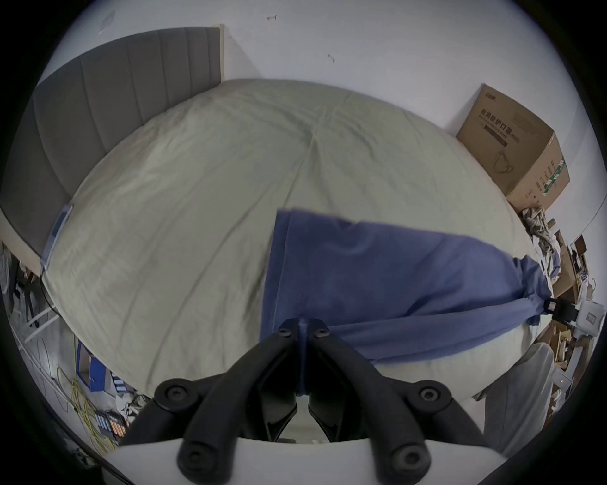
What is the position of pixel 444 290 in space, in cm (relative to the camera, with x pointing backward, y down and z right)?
(-17.2, 5.8, 17.3)

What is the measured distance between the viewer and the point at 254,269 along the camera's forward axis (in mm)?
154

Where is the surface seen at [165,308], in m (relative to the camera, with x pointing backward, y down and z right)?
(-0.121, 0.058, -0.123)

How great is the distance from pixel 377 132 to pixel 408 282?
1.263 ft

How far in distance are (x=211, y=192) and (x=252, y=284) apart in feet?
0.427

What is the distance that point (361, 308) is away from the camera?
15.2 cm

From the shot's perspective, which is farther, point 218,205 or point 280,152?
point 280,152

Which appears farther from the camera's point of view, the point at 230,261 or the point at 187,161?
the point at 187,161

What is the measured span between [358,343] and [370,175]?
236mm

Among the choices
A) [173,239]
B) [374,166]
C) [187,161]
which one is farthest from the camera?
[374,166]

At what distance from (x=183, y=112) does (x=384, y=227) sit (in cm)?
59.0

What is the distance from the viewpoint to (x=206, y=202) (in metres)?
0.187

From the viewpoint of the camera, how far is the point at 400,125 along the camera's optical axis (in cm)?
46.7

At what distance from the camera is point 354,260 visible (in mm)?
173

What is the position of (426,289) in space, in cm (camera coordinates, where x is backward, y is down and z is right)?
(-17.1, 5.3, 14.2)

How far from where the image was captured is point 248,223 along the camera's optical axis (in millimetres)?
179

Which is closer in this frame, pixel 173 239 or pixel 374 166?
pixel 173 239

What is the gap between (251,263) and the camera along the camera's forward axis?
157 mm

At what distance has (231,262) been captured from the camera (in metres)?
0.154

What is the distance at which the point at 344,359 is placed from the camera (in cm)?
6.6

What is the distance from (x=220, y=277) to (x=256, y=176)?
0.138m

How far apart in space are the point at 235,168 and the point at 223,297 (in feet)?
0.580

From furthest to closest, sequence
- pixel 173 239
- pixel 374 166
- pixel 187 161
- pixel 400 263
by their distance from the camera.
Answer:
pixel 374 166 → pixel 187 161 → pixel 400 263 → pixel 173 239
